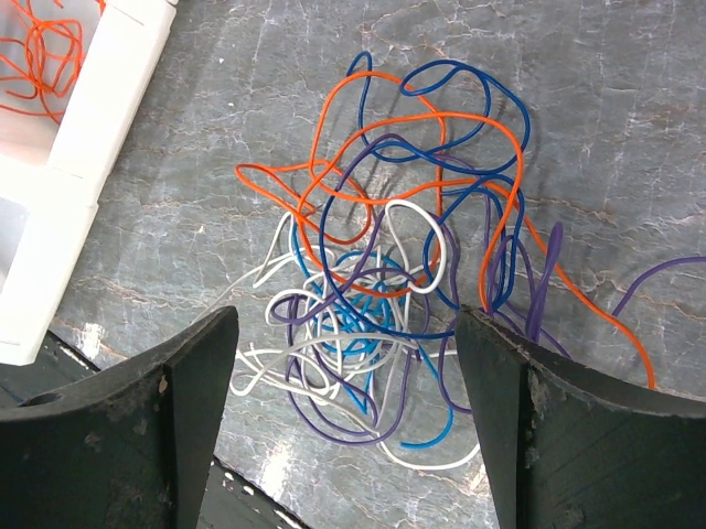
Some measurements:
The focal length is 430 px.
### In which direction and by how much should the end effector translate sideways to align with the white divided tray at column 55, row 165?
A. right: 15.4 centimetres B. left: 15.4 centimetres
B

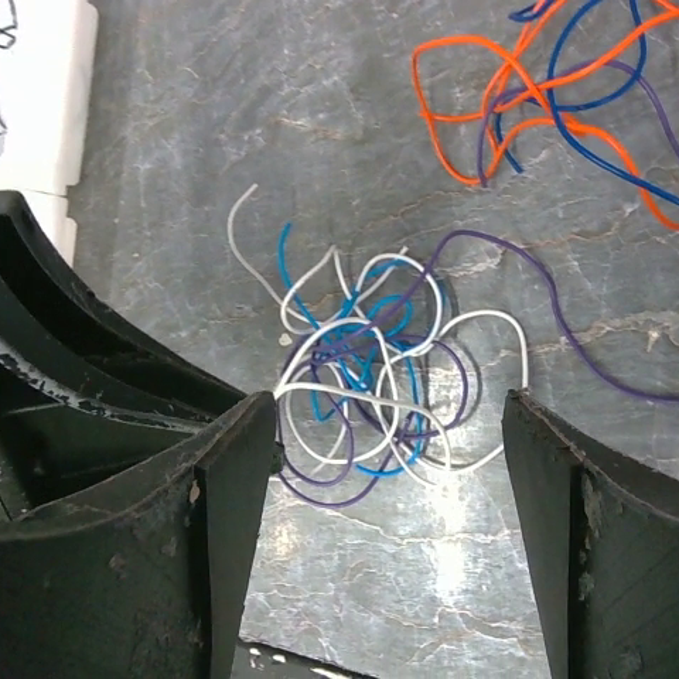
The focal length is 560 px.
### In which direction and by how much should the end effector translate sideways to align with the white divided tray at column 40, row 78?
A. left: 17.4 centimetres B. right: 17.4 centimetres
A

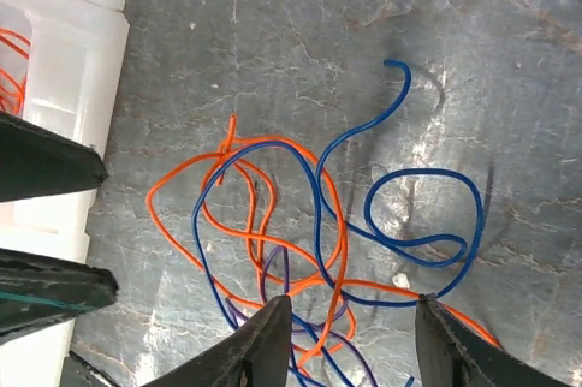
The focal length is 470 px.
### In which direction and by how much should the end effector translate sideways to align with the white divided tray at column 63, row 4?
A. right: 10.1 centimetres B. left: 10.1 centimetres
B

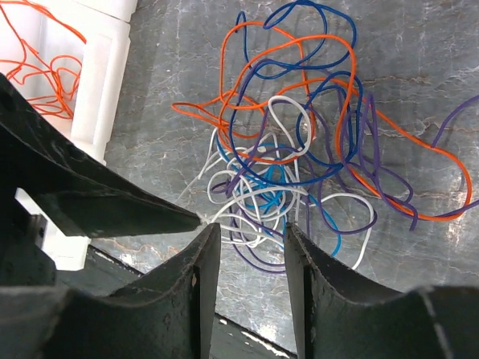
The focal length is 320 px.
### In which direction and by how much should the end effector translate sideways to align with the white divided tray at column 102, row 20?
A. left: 11.4 centimetres B. right: 11.4 centimetres
A

